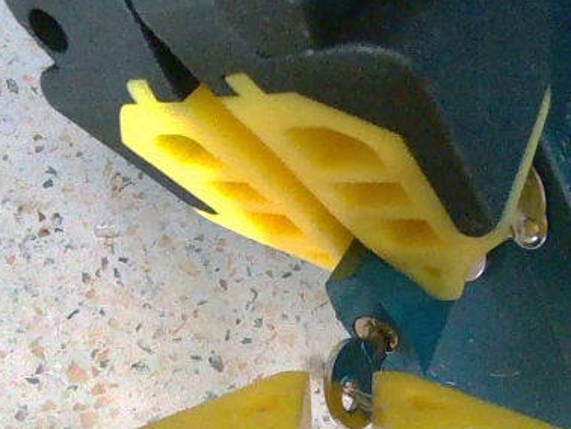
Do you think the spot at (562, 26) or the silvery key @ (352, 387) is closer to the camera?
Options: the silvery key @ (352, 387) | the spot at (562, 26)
the silvery key @ (352, 387)
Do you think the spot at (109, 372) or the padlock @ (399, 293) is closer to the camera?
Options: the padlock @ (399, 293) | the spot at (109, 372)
the padlock @ (399, 293)
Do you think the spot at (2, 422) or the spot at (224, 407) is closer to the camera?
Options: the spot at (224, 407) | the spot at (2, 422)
the spot at (224, 407)
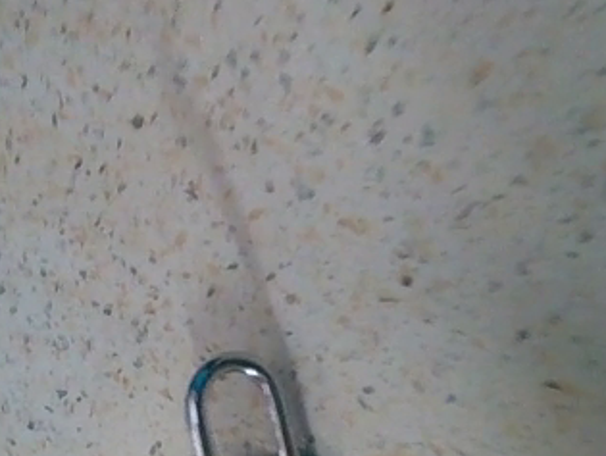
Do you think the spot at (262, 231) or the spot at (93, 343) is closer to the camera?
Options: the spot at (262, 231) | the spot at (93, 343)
the spot at (262, 231)
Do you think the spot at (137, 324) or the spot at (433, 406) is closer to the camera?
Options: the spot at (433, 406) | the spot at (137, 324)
the spot at (433, 406)
